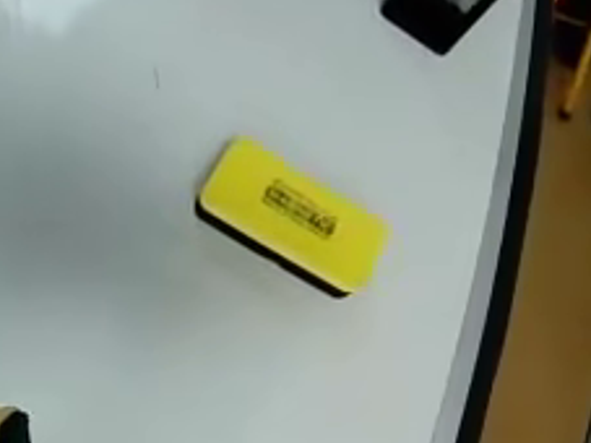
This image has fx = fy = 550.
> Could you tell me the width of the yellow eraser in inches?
2.0 in
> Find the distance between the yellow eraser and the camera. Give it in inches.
12.2 in
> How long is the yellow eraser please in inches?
4.3 in
